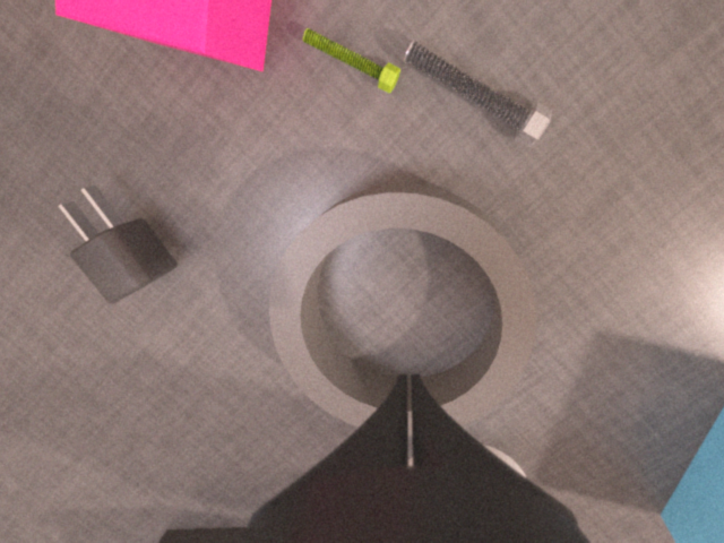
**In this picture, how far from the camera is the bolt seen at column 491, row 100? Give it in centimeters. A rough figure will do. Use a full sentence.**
From where the picture was taken, the bolt seen at column 491, row 100 is about 14 cm away.

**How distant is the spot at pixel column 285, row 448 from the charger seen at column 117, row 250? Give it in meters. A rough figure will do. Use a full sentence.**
A straight line from the charger seen at column 117, row 250 to the spot at pixel column 285, row 448 would be 0.12 m long.

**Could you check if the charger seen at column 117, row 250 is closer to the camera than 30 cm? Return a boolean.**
true

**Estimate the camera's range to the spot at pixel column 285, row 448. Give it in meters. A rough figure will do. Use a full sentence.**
The spot at pixel column 285, row 448 lies at roughly 0.22 m from the camera.

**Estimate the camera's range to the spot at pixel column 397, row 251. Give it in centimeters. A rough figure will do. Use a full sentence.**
From the lens, the spot at pixel column 397, row 251 is about 17 cm away.

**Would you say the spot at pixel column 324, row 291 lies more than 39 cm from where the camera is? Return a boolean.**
false

